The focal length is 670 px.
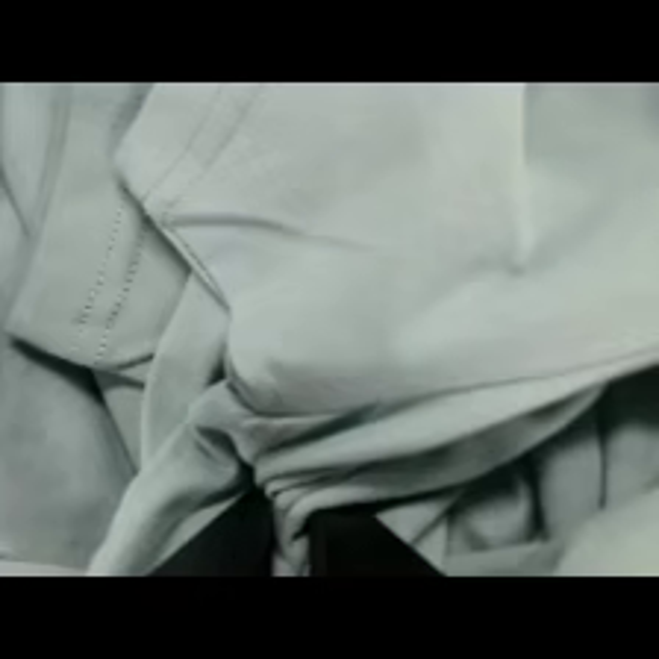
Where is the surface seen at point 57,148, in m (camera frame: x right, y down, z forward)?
(-0.052, -0.050, 0.155)

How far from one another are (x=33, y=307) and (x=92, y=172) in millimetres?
34

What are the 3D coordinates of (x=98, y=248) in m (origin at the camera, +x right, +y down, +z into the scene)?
(-0.042, -0.027, 0.152)

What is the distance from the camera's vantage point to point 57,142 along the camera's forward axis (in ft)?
0.508

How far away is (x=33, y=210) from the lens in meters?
0.156

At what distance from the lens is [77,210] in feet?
0.502

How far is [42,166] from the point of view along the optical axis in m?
0.157

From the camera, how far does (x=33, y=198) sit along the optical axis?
0.156m

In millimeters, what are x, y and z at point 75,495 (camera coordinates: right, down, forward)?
(-51, 31, 163)

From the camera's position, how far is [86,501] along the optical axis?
0.164 meters

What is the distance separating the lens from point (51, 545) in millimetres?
162

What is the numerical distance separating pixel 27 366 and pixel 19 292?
0.060 ft

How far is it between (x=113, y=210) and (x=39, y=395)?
0.049 meters

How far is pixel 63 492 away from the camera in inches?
6.42

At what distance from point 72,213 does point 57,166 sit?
0.039ft

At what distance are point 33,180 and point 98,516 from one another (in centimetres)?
8.1

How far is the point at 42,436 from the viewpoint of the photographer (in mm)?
163

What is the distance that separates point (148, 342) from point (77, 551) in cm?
5.4
